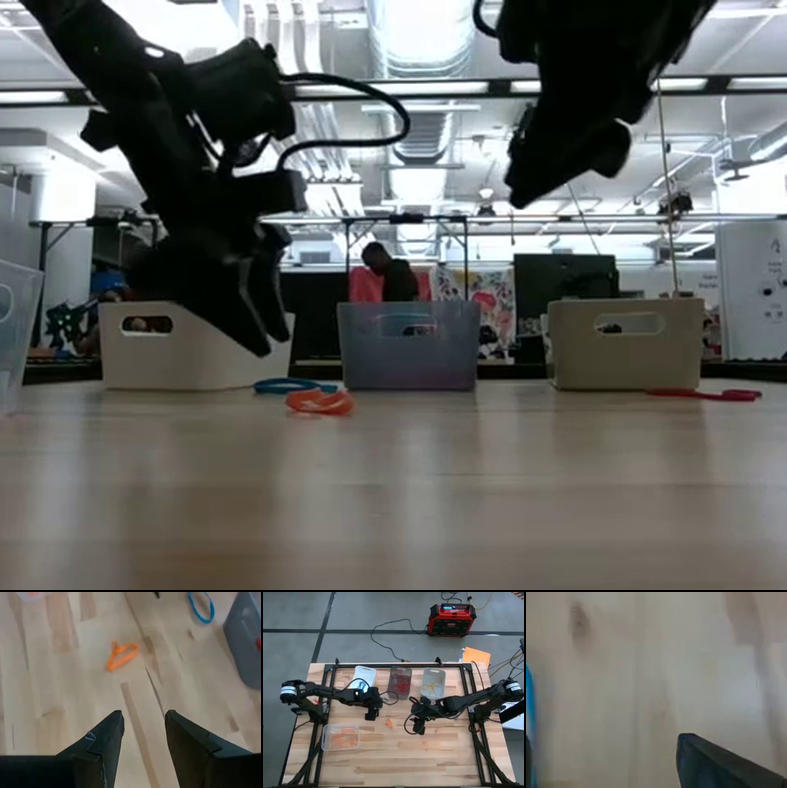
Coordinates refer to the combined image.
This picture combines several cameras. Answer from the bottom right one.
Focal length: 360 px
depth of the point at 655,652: 15.3 cm.
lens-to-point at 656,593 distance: 15.5 cm.
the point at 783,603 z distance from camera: 15.3 cm.
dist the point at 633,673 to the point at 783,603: 6.2 cm.
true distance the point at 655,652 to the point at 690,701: 2.4 cm.
